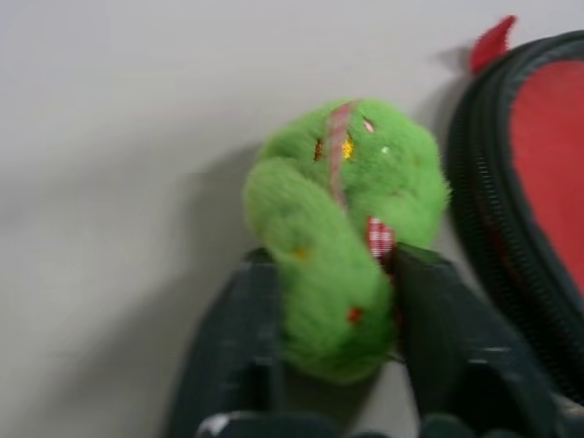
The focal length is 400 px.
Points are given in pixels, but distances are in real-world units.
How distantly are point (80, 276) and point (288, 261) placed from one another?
5.4cm

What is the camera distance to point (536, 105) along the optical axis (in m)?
0.144

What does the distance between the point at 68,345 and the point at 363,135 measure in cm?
8.6

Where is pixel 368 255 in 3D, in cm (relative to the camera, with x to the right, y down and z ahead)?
(1.7, 0.8, 9.0)

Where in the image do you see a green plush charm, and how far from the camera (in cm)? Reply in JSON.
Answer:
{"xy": [335, 210], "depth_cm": 9.1}

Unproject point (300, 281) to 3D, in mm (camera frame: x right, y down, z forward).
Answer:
(2, 13, 83)

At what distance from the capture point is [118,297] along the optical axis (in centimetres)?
9.8

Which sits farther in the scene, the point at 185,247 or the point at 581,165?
the point at 581,165

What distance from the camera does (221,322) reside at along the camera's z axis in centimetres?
7.2

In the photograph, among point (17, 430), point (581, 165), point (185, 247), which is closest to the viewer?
point (17, 430)

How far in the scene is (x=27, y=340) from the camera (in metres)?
0.090

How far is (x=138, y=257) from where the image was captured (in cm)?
10.4

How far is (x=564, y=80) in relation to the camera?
15.2 cm

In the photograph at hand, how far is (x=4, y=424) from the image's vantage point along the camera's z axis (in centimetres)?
8.1

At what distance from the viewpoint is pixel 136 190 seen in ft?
0.371

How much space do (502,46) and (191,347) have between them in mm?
170

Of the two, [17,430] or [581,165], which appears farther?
[581,165]

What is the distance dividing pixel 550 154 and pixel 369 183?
8.0 centimetres
